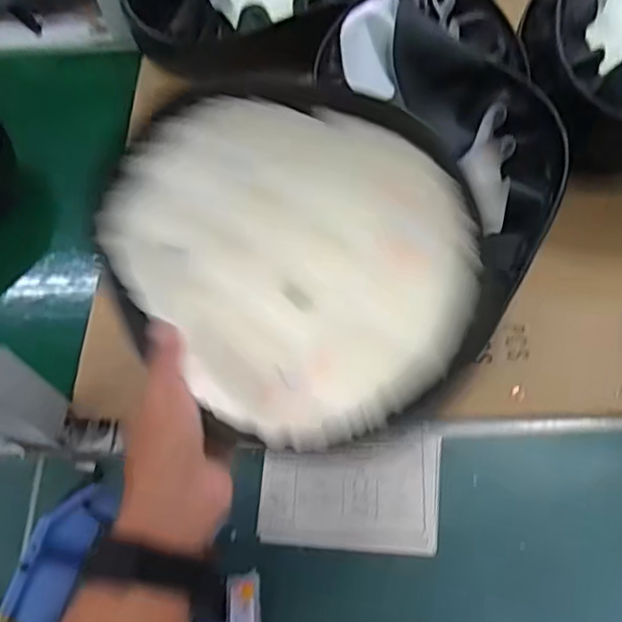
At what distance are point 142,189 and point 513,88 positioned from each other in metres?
0.33

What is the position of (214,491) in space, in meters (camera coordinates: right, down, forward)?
(-0.052, 0.102, 0.329)

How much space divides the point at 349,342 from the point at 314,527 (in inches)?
7.92

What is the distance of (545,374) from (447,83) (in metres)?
0.27

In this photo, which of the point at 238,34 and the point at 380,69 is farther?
the point at 238,34

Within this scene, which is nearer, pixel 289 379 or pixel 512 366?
pixel 289 379

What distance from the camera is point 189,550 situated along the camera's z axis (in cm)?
30.8

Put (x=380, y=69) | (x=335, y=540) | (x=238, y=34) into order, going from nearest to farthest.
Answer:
(x=335, y=540) → (x=380, y=69) → (x=238, y=34)

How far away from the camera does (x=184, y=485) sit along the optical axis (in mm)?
319

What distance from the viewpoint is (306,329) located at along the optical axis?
0.38m

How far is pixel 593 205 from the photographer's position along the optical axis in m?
0.62

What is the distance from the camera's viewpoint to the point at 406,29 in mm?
523

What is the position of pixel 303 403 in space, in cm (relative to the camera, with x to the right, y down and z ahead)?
(-0.3, 5.8, 36.2)

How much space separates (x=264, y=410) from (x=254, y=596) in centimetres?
18.4

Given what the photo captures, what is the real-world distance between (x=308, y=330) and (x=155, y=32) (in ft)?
1.60

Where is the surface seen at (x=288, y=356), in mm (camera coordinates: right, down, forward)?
(-12, 30, 375)

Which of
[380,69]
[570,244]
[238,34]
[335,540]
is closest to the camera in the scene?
[335,540]

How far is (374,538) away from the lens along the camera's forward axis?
1.558 ft

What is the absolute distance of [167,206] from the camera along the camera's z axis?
0.43 meters

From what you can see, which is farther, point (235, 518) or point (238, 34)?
point (238, 34)

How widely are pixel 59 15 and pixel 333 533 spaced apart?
29.22 inches

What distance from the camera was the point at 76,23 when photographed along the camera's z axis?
2.793 feet

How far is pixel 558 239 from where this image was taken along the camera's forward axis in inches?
23.38
